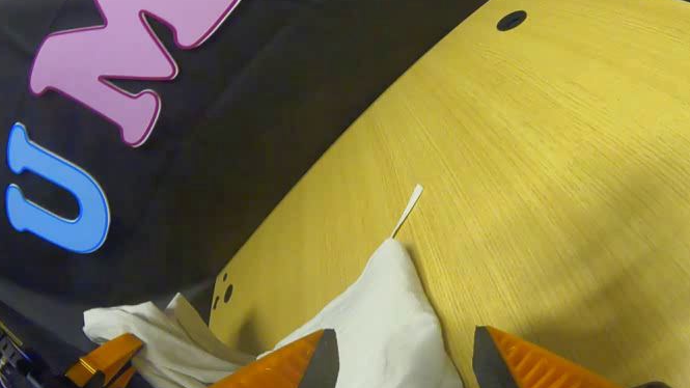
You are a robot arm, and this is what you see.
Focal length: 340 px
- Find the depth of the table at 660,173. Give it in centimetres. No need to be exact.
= 15
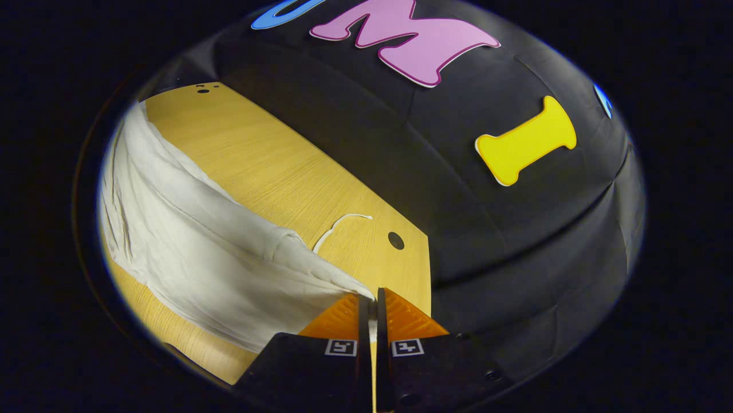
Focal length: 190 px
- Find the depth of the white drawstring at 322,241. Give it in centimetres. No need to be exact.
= 29
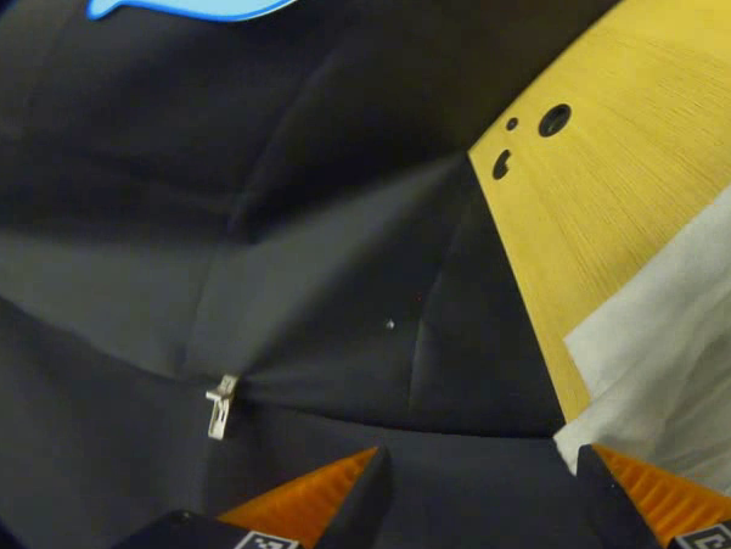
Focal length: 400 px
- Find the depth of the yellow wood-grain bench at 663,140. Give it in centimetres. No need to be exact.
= 23
